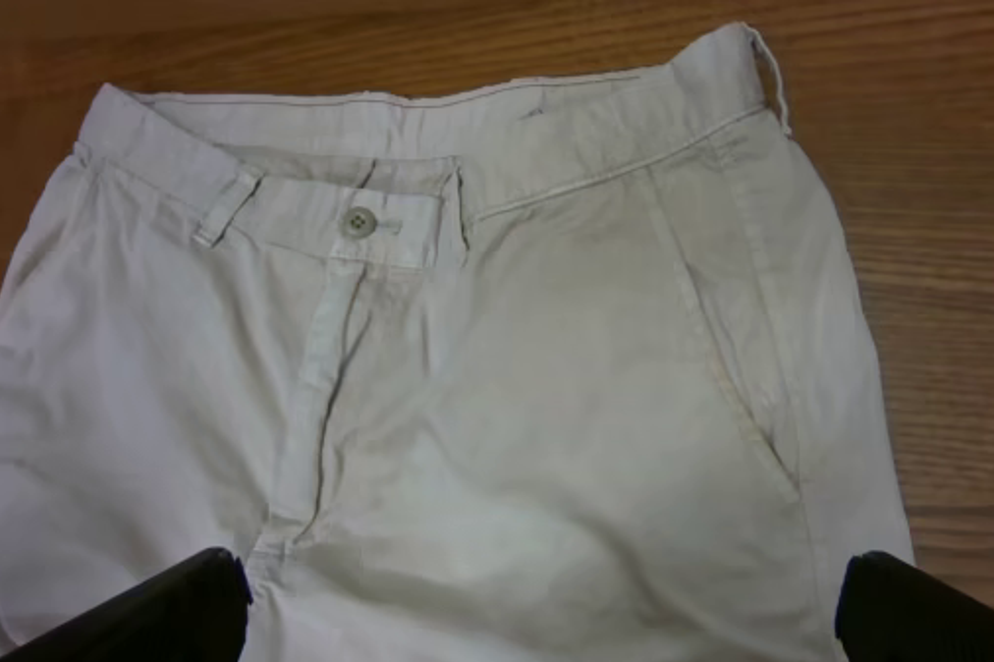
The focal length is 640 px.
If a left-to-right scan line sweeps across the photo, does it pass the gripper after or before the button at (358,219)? after
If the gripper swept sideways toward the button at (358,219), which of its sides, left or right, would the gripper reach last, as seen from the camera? left
